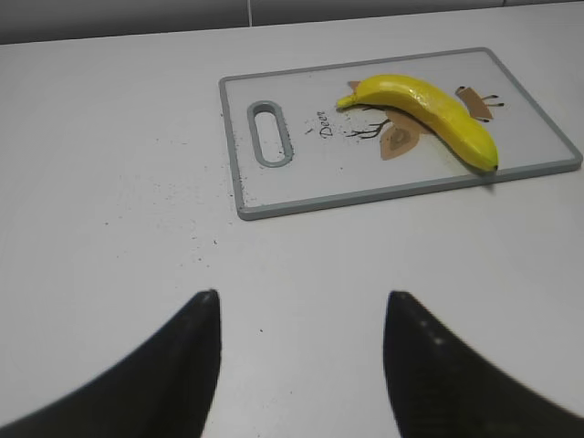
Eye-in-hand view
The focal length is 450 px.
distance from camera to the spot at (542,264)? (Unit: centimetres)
39.3
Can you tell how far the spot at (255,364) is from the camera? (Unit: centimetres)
33.6
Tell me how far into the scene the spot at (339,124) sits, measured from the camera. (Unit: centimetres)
50.2
